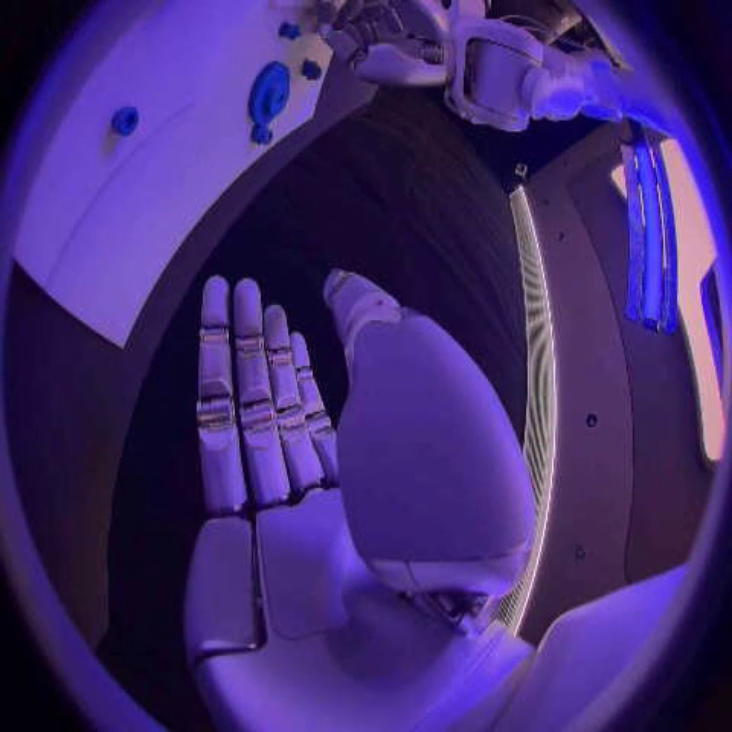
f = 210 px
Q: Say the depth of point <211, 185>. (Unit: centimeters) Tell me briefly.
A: In this image, the depth of point <211, 185> is roughly 15.4 cm.
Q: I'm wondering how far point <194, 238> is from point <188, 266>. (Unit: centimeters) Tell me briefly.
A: The 3D distance between point <188, 266> and point <194, 238> comes to 3.2 cm.
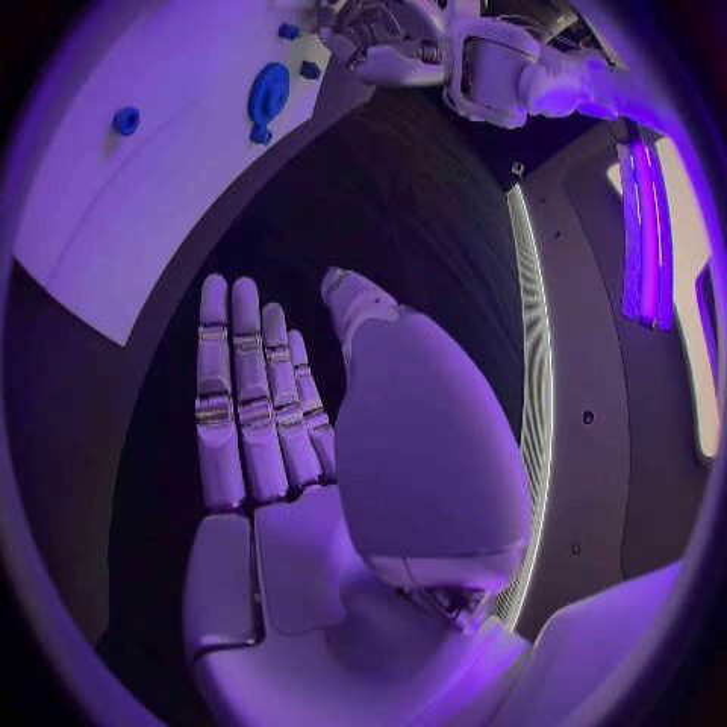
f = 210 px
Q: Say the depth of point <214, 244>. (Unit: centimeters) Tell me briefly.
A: In this image, the depth of point <214, 244> is roughly 23.4 cm.
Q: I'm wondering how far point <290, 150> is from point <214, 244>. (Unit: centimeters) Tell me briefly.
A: The 3D distance between point <214, 244> and point <290, 150> comes to 20.0 cm.
